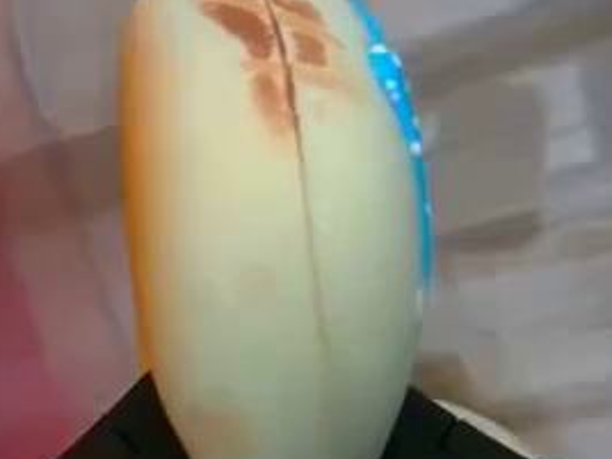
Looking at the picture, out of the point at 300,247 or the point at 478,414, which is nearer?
the point at 300,247

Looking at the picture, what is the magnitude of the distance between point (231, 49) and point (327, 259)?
0.022 meters

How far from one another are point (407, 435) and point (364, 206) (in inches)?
0.88

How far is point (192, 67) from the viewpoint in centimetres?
7.1

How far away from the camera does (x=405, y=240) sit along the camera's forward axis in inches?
2.93

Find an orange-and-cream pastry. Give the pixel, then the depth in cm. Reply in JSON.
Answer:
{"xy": [270, 268], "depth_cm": 6.7}

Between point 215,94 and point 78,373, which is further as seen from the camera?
point 78,373

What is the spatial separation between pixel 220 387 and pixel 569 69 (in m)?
0.129

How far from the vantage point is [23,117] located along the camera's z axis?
16.9 cm

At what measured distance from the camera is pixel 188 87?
70 millimetres

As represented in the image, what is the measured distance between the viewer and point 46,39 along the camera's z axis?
0.164 meters

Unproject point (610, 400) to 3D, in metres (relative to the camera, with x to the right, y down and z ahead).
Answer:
(0.073, 0.042, 0.191)

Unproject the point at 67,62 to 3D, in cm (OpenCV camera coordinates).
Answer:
(-5.5, -3.9, 16.6)

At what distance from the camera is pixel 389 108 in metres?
0.077

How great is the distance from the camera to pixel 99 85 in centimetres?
16.7

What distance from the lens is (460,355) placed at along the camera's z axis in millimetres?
187
